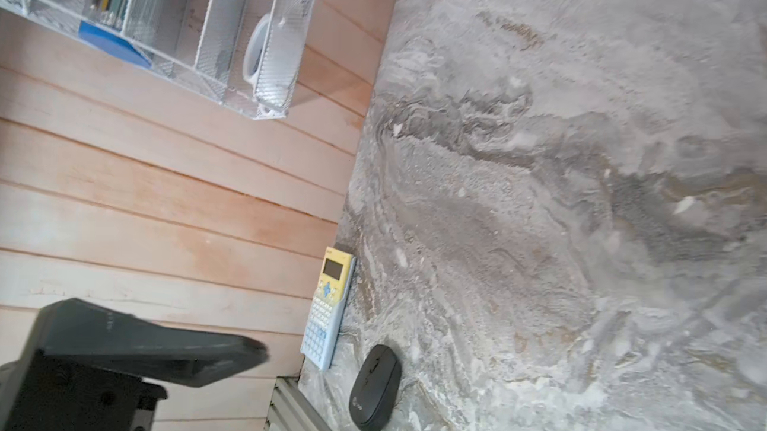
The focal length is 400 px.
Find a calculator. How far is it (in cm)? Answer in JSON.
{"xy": [334, 280], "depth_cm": 58.2}
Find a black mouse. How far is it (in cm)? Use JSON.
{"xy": [378, 379], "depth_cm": 44.8}
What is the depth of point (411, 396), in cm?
43.6
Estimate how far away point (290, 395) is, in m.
0.647
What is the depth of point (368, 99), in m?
0.692
